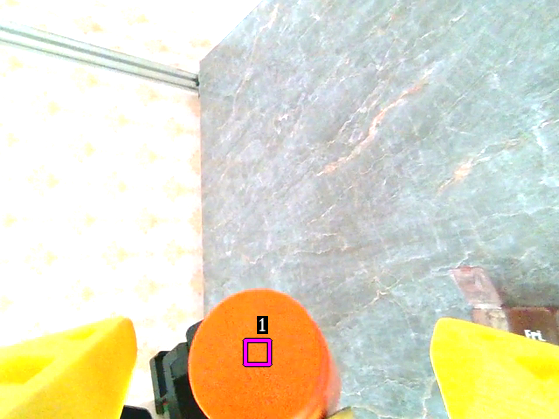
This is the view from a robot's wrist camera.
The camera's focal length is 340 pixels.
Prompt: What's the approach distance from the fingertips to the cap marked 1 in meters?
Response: 0.019 m

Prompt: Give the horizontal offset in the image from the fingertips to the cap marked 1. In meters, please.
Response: left by 0.009 m

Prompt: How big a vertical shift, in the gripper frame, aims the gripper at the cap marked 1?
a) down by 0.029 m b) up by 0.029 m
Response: a) down by 0.029 m

